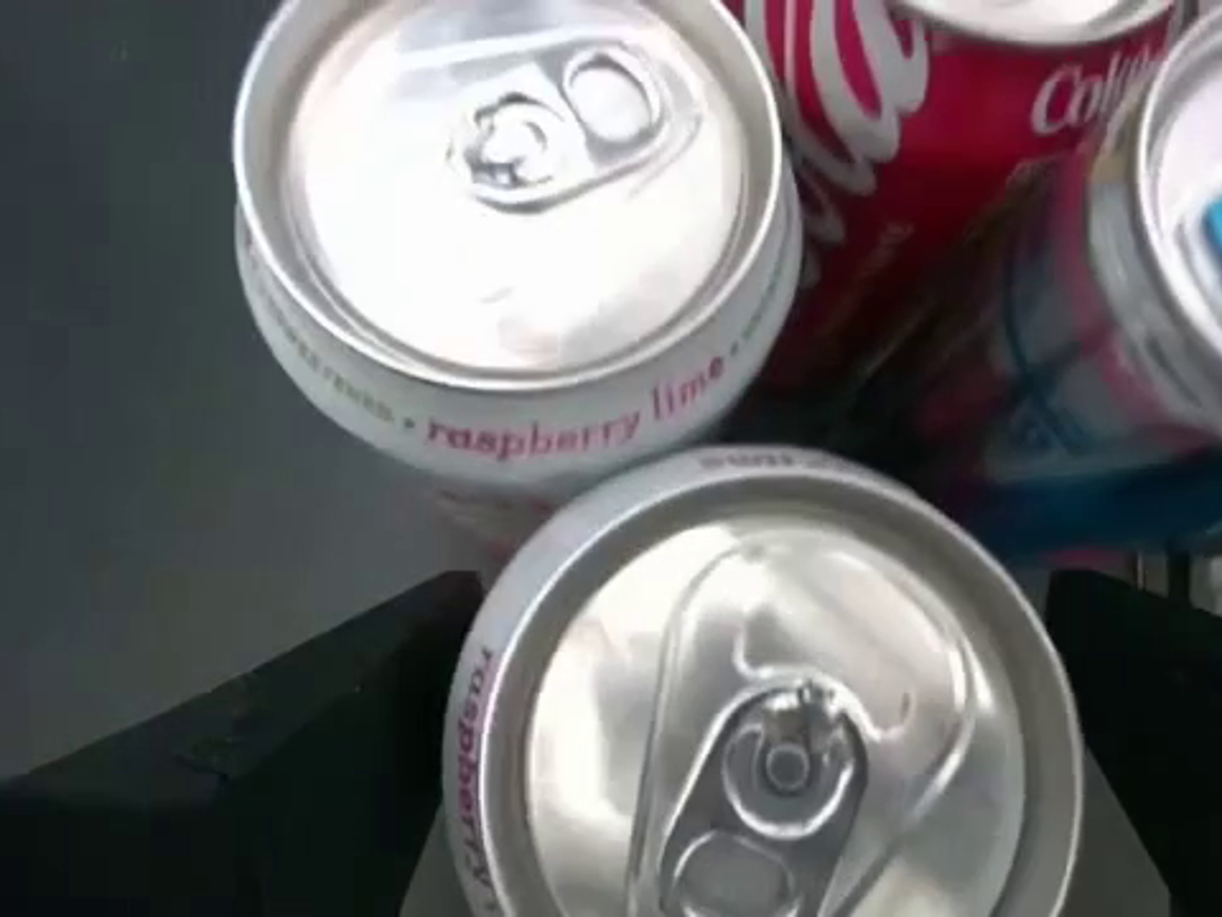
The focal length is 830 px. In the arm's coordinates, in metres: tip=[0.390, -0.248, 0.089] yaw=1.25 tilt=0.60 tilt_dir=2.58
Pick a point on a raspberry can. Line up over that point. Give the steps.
Raspberry can: at (762, 689)
Where the gripper would land: (762, 612)
Offset right in the picture ≈ -0.009 m
Offset up in the picture ≈ -0.009 m
Picture right, in the arm's axes = (cos(yaw), sin(yaw)) = (cos(1.25), sin(1.25)) = (0.315, 0.949)
Picture up, in the arm's axes = (-sin(yaw), cos(yaw)) = (-0.949, 0.315)
Move = offset right × picture right + offset up × picture up = -0.009 × (0.315, 0.949) + (-0.009) × (-0.949, 0.315) = (0.006, -0.011) m
New position = tip + move = (0.390, -0.248) + (0.006, -0.011) = (0.396, -0.259) m
Distance to move = √(0.006² + (-0.011)²) = 0.013 m
Lined up already (within 0.02 m)? 0.013 < 0.02, so yes
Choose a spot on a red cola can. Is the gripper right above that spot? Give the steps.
Red cola can: at (887, 154)
Where the gripper would land: (762, 612)
Offset right in the picture ≈ 0.014 m
Offset up in the picture ≈ 0.058 m
Picture right, in the arm's axes = (cos(yaw), sin(yaw)) = (cos(1.25), sin(1.25)) = (0.315, 0.949)
Picture up, in the arm's axes = (-sin(yaw), cos(yaw)) = (-0.949, 0.315)
Move = offset right × picture right + offset up × picture up = 0.014 × (0.315, 0.949) + 0.058 × (-0.949, 0.315) = (-0.051, 0.032) m
New position = tip + move = (0.390, -0.248) + (-0.051, 0.032) = (0.339, -0.216) m
Distance to move = √((-0.051)² + 0.032²) = 0.060 m
Lined up (within 0.02 m)? 0.060 ≥ 0.02, so no
